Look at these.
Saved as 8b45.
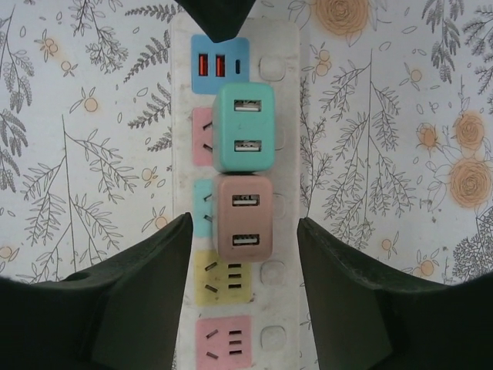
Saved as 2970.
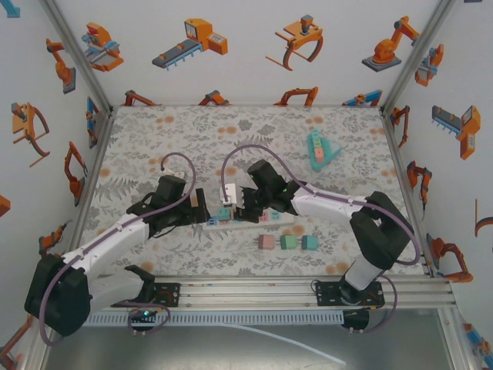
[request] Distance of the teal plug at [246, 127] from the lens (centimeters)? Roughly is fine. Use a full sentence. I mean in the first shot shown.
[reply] The teal plug at [246, 127] sits 14 centimetres from the camera.
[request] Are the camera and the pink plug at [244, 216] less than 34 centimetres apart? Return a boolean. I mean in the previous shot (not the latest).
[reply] True
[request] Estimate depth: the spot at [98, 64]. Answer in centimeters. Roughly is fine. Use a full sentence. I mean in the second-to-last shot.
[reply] From the lens, the spot at [98, 64] is about 19 centimetres away.
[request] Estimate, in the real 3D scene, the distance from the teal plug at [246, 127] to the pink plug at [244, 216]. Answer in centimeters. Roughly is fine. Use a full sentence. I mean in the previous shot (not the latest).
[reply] A straight line from the teal plug at [246, 127] to the pink plug at [244, 216] would be 4 centimetres long.
